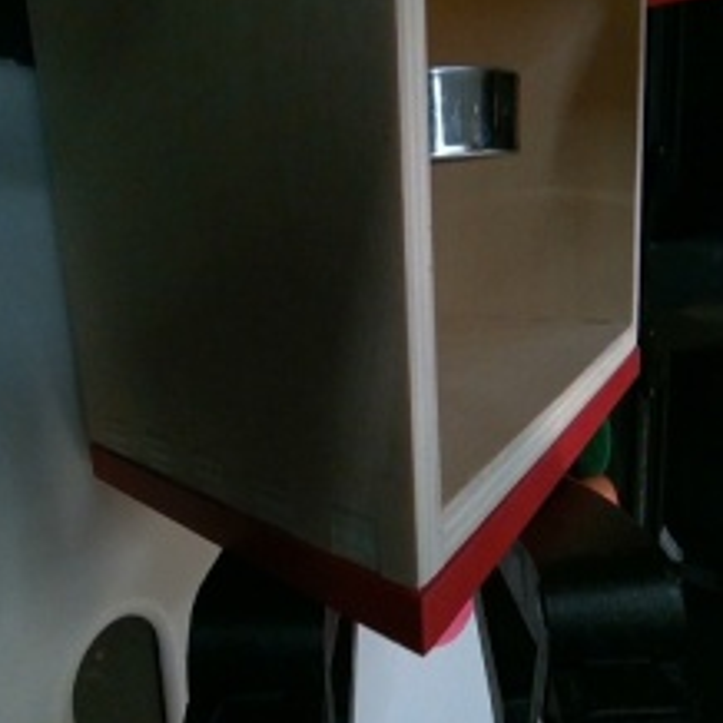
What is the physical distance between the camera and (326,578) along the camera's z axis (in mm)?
71

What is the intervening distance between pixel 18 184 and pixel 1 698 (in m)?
0.084

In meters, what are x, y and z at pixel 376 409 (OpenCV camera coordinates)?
(0.002, 0.004, 0.060)

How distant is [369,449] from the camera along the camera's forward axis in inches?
2.43

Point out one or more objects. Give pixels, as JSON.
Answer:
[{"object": "round metal cutter", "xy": [469, 111]}]

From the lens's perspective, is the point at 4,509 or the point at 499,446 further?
the point at 4,509

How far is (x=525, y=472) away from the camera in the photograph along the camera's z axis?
0.277 feet

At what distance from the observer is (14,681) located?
11.8 centimetres

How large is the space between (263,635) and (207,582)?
12 mm

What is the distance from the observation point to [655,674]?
0.068 metres

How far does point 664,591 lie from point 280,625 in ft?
0.176

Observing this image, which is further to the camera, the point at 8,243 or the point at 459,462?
the point at 8,243

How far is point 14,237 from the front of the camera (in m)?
0.114

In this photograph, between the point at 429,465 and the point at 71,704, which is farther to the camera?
the point at 71,704

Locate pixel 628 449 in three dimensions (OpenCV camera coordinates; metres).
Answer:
(0.289, 0.071, 0.544)

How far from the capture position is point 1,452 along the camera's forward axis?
4.50 inches

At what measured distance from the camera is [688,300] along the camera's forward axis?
0.443 m

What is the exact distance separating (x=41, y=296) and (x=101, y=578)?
0.054 meters
